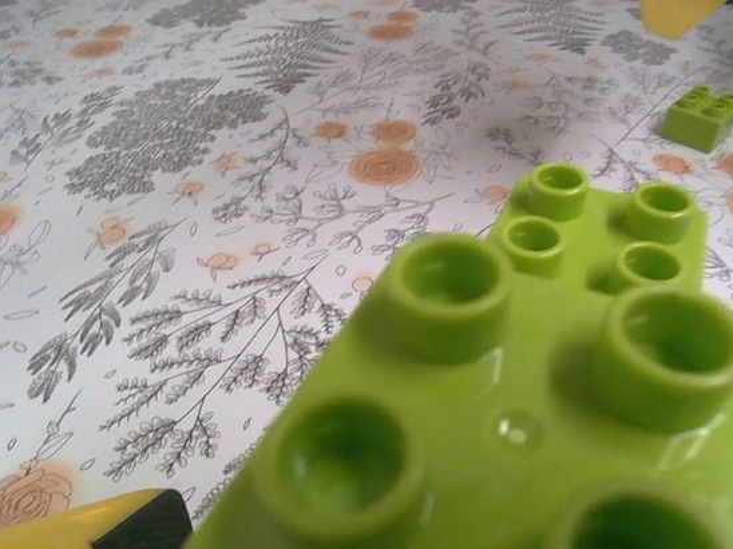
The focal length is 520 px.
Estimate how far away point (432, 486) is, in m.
0.052
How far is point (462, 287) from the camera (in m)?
0.063
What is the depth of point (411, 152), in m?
0.303
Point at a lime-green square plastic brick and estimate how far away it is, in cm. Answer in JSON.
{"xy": [701, 119], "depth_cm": 29.4}
